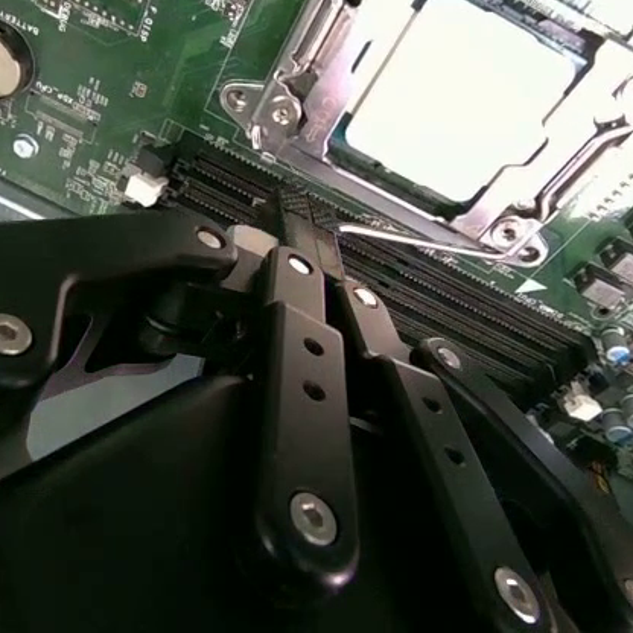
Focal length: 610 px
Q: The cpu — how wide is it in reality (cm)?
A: Close to 4 centimeters.
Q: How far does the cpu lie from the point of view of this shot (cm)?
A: That's 14 centimeters.
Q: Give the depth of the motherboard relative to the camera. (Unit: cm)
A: About 16 centimeters.
